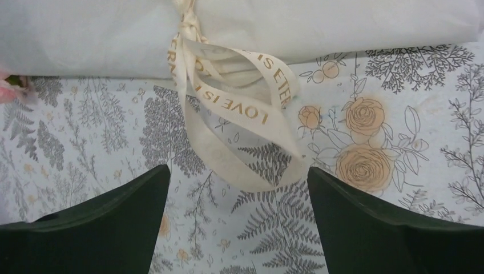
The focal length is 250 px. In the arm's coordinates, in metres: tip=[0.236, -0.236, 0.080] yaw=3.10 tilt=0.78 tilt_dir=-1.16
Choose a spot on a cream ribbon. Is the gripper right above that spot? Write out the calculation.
Cream ribbon: pixel (194, 55)
Where the gripper would land: (273, 146)
Offset right in the picture ≈ -0.046 m
Offset up in the picture ≈ 0.071 m
Picture right, in the arm's axes = (cos(yaw), sin(yaw)) = (cos(3.10), sin(3.10)) = (-0.999, 0.042)
Picture up, in the arm's axes = (-sin(yaw), cos(yaw)) = (-0.042, -0.999)
Move = offset right · picture right + offset up · picture up = -0.046 · (-0.999, 0.042) + 0.071 · (-0.042, -0.999) = (0.043, -0.073) m
New position = tip + move = (0.236, -0.236) + (0.043, -0.073) = (0.279, -0.309) m
Length of the move = √(0.043² + (-0.073)²) = 0.085 m
Lined up (within 0.02 m)? 0.085 ≥ 0.02, so no
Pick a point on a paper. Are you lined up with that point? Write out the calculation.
Paper: pixel (69, 37)
Where the gripper would land: (273, 146)
Offset right in the picture ≈ -0.173 m
Offset up in the picture ≈ 0.093 m
Picture right, in the arm's axes = (cos(yaw), sin(yaw)) = (cos(3.10), sin(3.10)) = (-0.999, 0.042)
Picture up, in the arm's axes = (-sin(yaw), cos(yaw)) = (-0.042, -0.999)
Move = offset right · picture right + offset up · picture up = -0.173 · (-0.999, 0.042) + 0.093 · (-0.042, -0.999) = (0.169, -0.100) m
New position = tip + move = (0.236, -0.236) + (0.169, -0.100) = (0.405, -0.336) m
Length of the move = √(0.169² + (-0.100)²) = 0.196 m
Lined up (within 0.02 m)? 0.196 ≥ 0.02, so no
